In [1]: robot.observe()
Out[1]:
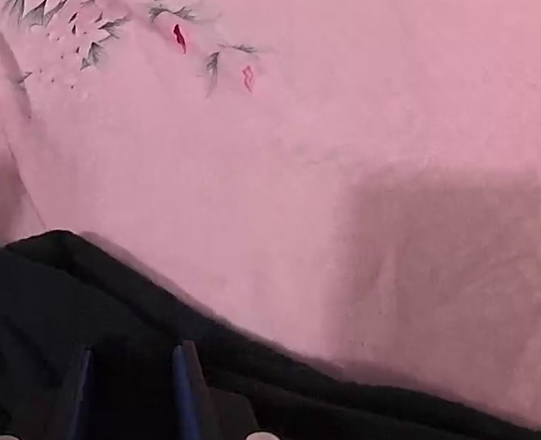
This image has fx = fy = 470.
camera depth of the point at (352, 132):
16.3 cm
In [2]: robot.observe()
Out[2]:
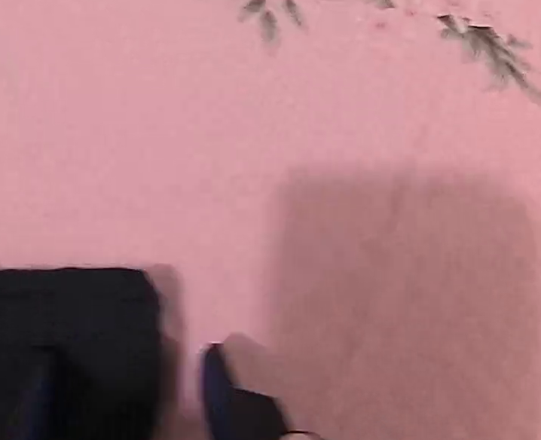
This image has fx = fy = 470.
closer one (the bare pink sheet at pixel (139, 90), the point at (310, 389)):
the point at (310, 389)
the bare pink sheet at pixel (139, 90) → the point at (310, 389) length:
13.6 cm
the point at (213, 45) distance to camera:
19.5 cm
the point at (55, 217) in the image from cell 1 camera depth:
16.8 cm
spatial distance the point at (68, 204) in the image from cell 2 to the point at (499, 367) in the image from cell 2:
16.3 cm
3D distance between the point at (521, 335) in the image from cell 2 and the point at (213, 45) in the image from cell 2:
16.8 cm
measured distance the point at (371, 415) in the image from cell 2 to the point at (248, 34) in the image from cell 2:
16.0 cm
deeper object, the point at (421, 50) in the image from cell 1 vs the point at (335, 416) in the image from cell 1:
the point at (421, 50) in the image from cell 1
